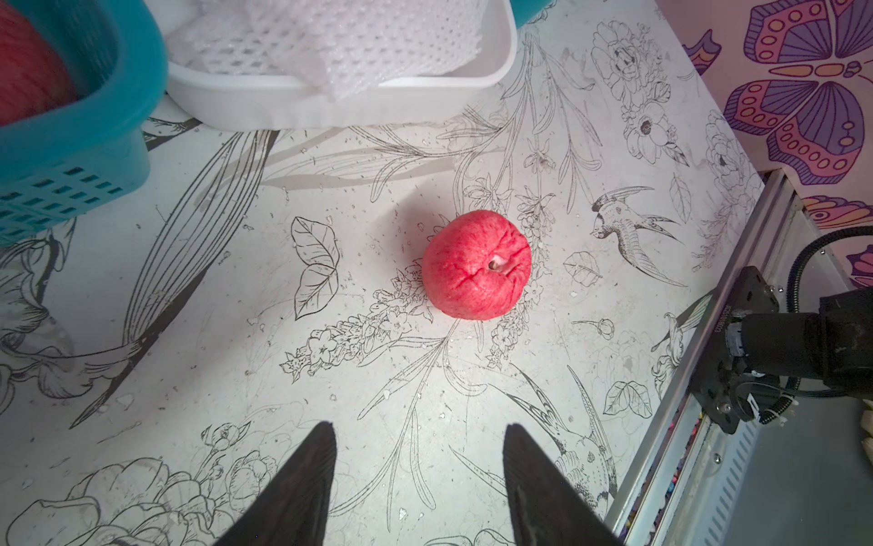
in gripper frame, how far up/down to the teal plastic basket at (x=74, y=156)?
7.4cm up.
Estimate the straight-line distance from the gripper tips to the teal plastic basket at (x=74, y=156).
13.7cm.
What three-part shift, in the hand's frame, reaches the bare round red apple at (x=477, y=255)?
3.3cm right, 1.1cm up and 10.5cm forward.
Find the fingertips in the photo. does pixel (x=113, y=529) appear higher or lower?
Lower.
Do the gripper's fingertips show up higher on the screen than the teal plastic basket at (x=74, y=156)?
No.
